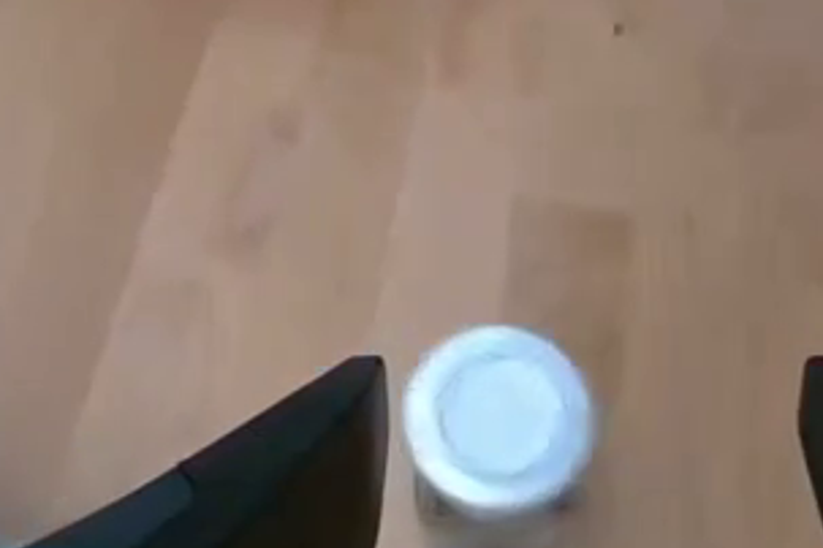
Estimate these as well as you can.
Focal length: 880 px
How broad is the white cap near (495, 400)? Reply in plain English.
The true width of the white cap near (495, 400) is 4.3cm.
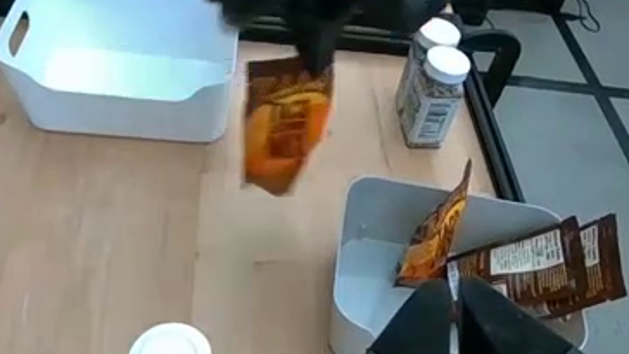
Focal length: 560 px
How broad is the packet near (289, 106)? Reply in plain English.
The true width of the packet near (289, 106) is 5.9cm.
